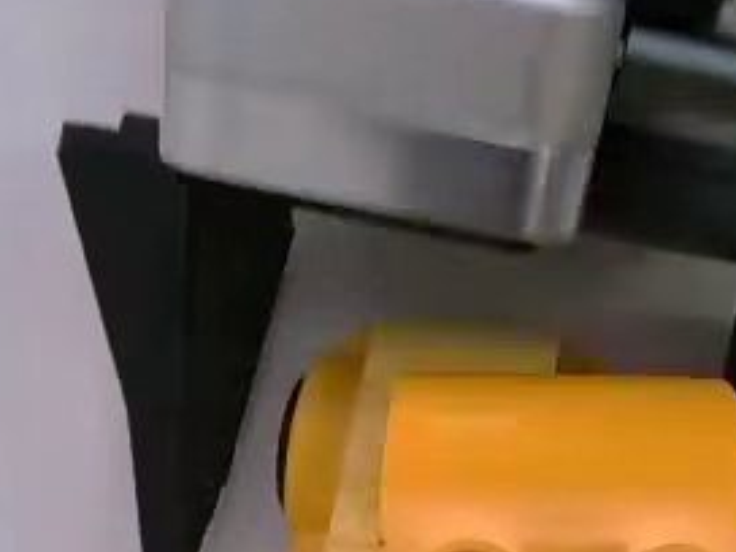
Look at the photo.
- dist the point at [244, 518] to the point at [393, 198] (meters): 0.104
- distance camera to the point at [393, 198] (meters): 0.123
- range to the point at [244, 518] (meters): 0.206
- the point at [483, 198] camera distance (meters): 0.119
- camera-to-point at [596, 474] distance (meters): 0.085
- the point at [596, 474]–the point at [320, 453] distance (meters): 0.099
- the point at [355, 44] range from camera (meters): 0.117
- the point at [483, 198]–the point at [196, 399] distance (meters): 0.078
